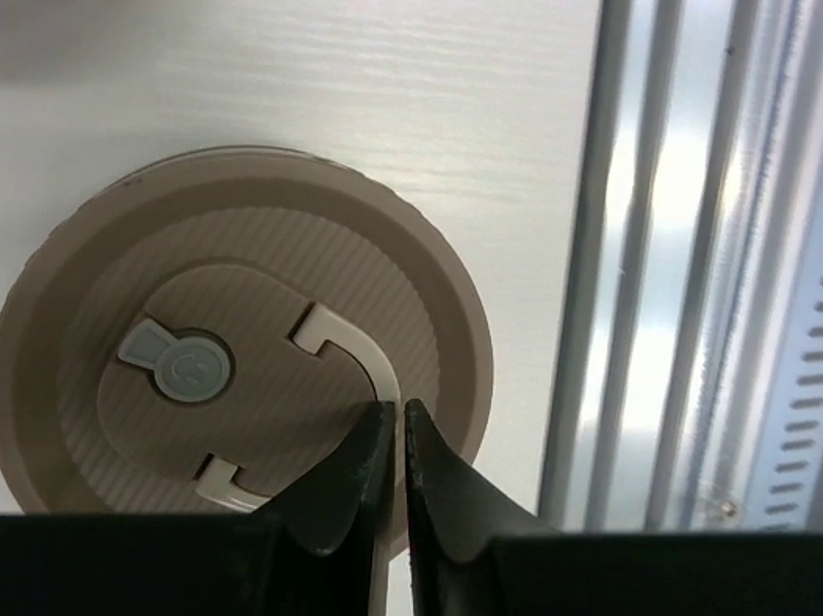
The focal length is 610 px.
Relative to my gripper, is the beige lid at (196, 336) on the left or the right?
Answer: Left.
Find the distance between the beige lid at (196, 336) and the camera.
Answer: 0.129 m.
